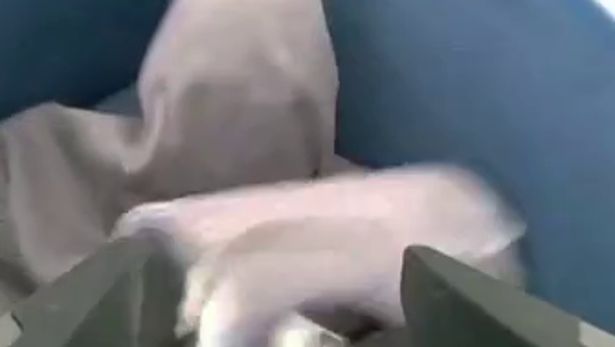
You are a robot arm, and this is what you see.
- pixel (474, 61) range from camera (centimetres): 24.1
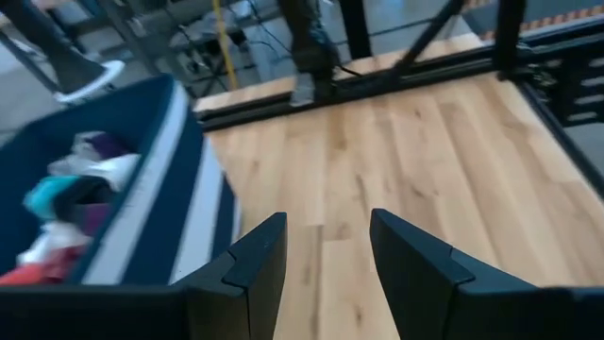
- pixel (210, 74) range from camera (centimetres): 278.6
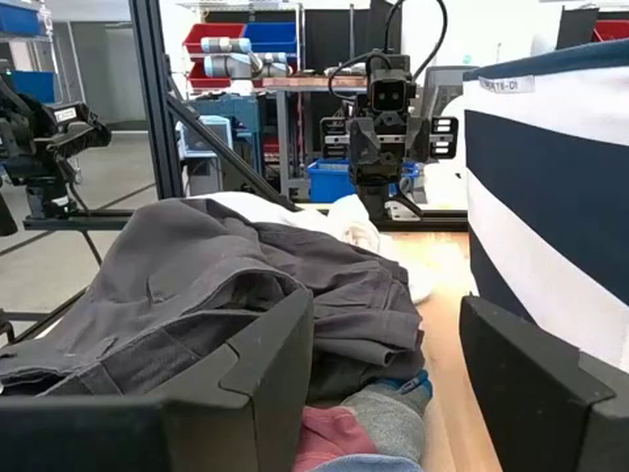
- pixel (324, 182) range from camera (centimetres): 221.9
